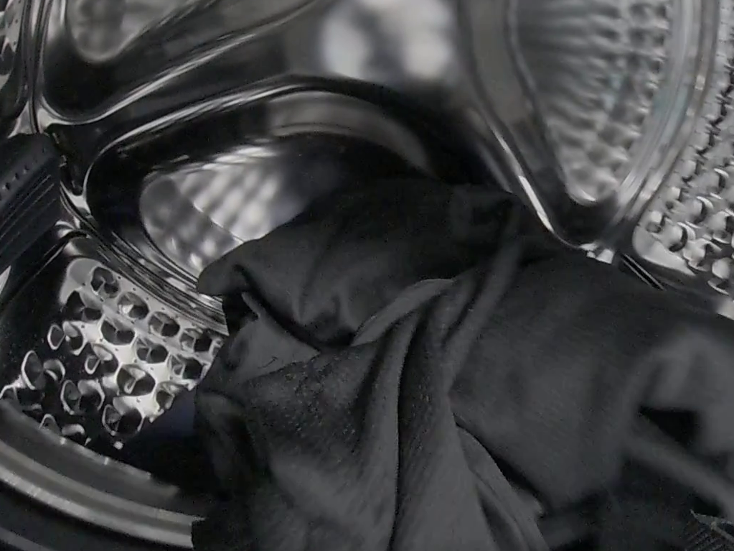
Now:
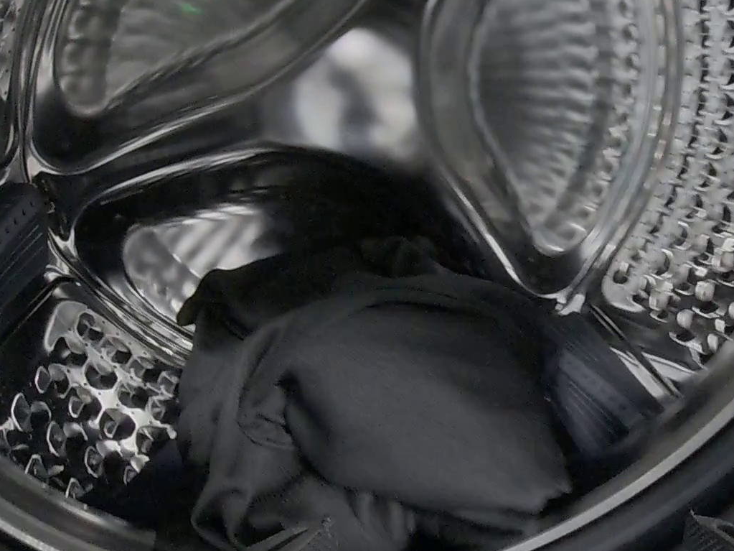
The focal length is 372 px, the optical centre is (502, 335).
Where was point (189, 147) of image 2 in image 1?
[208, 90]
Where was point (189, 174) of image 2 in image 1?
[206, 116]
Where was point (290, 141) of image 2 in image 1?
[316, 81]
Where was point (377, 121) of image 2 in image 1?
[408, 62]
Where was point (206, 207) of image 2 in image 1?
[226, 150]
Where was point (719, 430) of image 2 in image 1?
out of view
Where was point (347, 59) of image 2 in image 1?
out of view
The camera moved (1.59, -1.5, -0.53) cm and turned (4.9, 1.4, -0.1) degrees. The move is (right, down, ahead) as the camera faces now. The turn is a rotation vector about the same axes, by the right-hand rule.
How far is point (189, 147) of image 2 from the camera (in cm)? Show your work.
In image 1: (208, 90)
Lens distortion: too large to triangulate
Depth ≈ 17.3 cm
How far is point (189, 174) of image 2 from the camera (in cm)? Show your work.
In image 1: (206, 116)
Lens distortion: too large to triangulate
Depth ≈ 18.3 cm
